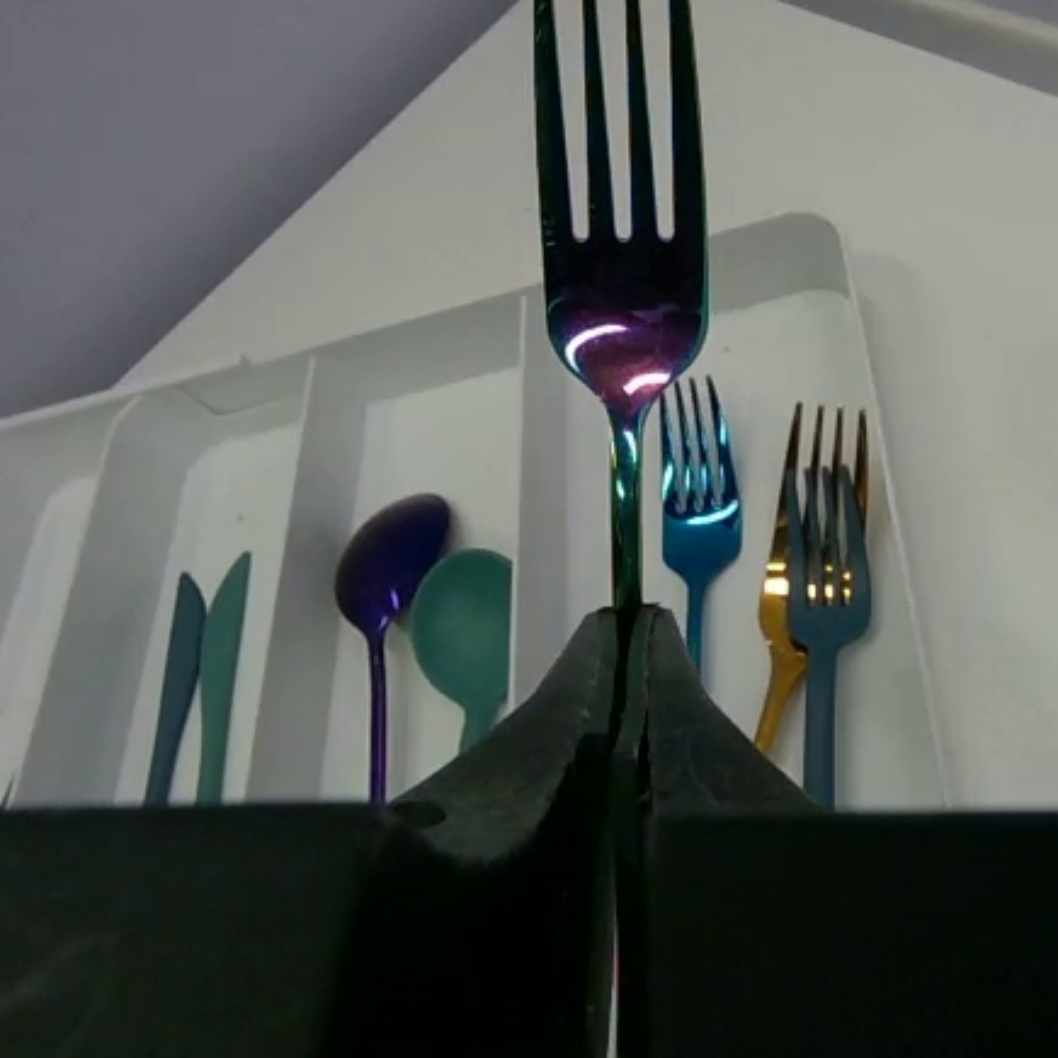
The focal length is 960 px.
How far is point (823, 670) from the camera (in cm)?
24.7
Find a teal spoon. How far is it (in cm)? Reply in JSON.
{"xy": [459, 619], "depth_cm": 27.5}
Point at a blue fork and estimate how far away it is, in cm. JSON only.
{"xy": [702, 513], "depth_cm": 27.9}
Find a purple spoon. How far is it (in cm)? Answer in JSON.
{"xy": [389, 554], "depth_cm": 29.7}
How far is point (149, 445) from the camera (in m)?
0.347
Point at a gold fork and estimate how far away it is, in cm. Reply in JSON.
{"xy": [789, 658], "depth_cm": 25.3}
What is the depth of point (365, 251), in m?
0.403
